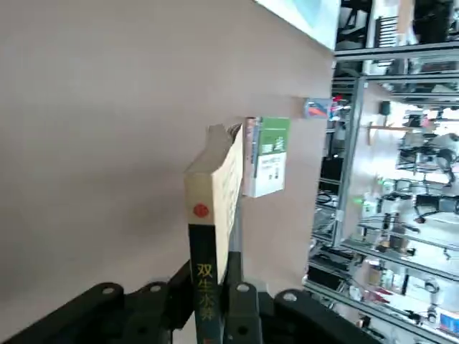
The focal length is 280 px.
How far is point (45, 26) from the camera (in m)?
0.37
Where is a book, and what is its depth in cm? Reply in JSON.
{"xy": [267, 137], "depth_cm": 82.4}
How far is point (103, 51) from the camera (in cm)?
44.1
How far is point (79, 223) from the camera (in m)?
0.46
